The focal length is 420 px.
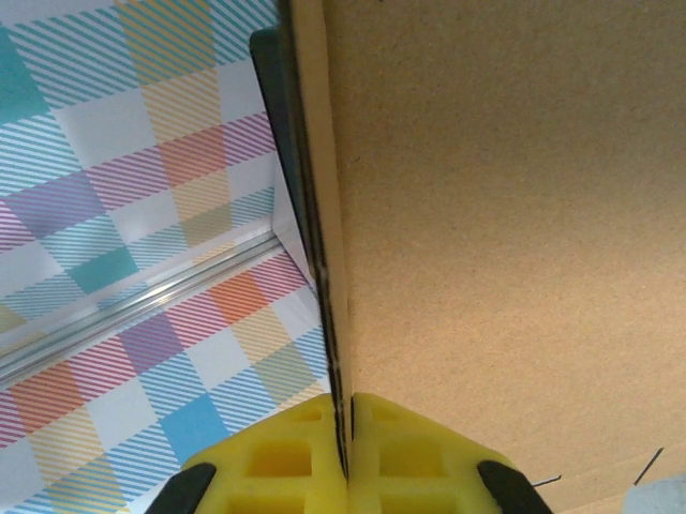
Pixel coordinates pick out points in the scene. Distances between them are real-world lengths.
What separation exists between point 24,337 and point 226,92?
1.724 ft

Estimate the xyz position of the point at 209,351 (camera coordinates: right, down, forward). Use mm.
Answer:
(-234, 170, 766)

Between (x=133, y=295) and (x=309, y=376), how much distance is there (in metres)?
0.35

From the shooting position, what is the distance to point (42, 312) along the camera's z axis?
2.139 ft

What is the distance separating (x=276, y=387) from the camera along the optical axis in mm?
755

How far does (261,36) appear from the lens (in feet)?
1.26

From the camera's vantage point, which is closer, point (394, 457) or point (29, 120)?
point (394, 457)

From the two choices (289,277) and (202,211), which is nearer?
(202,211)

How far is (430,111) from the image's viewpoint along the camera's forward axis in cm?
6.4

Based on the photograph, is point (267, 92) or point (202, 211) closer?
point (267, 92)

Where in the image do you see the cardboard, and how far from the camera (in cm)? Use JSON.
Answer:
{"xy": [504, 214], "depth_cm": 7.9}

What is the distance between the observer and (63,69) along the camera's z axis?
387 mm

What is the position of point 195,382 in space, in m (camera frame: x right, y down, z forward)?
(-0.250, 0.218, 0.736)

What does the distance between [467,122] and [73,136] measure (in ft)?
1.63

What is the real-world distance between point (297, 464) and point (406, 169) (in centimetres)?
5.3

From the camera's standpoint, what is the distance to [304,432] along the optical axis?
0.239 ft

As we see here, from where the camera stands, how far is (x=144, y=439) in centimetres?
68.2

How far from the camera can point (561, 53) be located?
0.06 m
